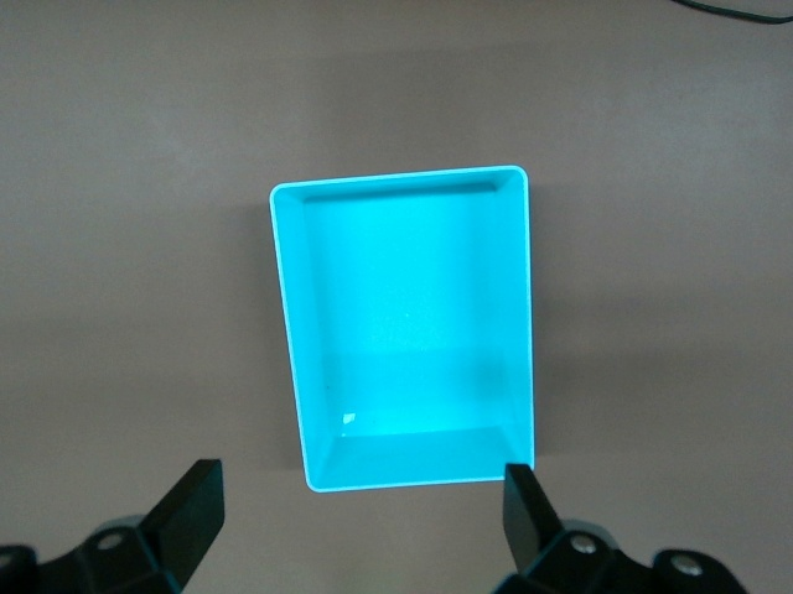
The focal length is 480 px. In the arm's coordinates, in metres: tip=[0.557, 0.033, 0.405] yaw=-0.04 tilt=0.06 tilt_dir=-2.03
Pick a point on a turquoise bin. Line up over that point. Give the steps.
Turquoise bin: pixel (403, 266)
Spot straight below the gripper: (395, 291)
Offset right in the picture: about 0.010 m
Offset up in the picture: about 0.029 m
Picture right, in the arm's axes = (cos(yaw), sin(yaw)) = (cos(-0.04), sin(-0.04)) = (0.999, -0.040)
Picture up, in the arm's axes = (-sin(yaw), cos(yaw)) = (0.040, 0.999)
Move = offset right * picture right + offset up * picture up = 0.010 * (0.999, -0.040) + 0.029 * (0.040, 0.999) = (0.011, 0.029) m
Goal = tip + move = (0.557, 0.033) + (0.011, 0.029) = (0.568, 0.062) m
Distance to move = sqrt(0.011^2 + 0.029^2) = 0.031 m
Lined up before moving (within 0.02 m)? 0.031 >= 0.02, so no
